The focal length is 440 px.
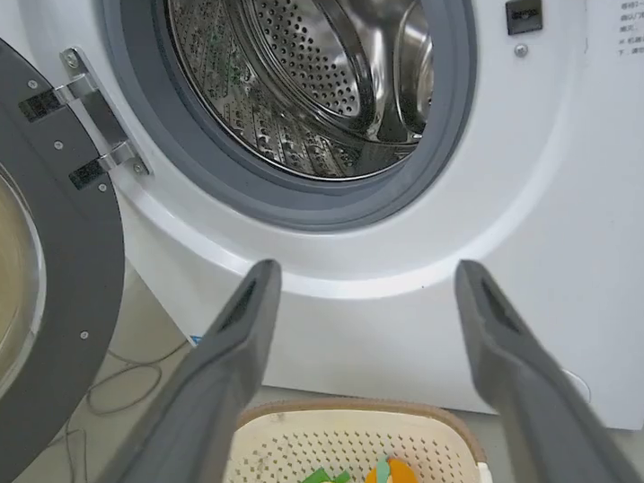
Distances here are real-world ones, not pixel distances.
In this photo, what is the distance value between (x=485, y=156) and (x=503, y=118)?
0.034m

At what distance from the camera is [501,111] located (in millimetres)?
323

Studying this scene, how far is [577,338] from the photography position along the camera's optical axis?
0.405m

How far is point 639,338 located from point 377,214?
0.269 m

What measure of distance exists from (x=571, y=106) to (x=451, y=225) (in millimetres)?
145

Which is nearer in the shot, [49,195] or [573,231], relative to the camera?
[573,231]

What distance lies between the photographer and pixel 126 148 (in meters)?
0.492

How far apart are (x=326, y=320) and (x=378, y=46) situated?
1.474ft

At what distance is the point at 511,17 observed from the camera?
28.1 centimetres

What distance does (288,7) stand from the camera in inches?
28.66

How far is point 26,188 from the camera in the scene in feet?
1.350

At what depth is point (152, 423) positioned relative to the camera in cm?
7.1

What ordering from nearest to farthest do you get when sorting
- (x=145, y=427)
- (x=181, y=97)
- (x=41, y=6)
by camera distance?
1. (x=145, y=427)
2. (x=41, y=6)
3. (x=181, y=97)

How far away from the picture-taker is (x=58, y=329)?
437 millimetres

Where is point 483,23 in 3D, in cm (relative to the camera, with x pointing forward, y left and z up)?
(29.2, -11.0, 14.9)

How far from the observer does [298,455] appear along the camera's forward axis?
539 mm

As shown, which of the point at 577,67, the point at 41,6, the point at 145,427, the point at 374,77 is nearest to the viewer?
the point at 145,427

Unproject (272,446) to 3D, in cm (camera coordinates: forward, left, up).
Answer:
(53.0, 5.9, -24.7)

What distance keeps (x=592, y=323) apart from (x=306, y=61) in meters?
0.609

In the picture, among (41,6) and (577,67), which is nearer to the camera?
(577,67)

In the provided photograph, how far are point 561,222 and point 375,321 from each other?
236 mm

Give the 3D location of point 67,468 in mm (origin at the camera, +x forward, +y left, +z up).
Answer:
(765, 431, -386)

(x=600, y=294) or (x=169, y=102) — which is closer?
(x=600, y=294)
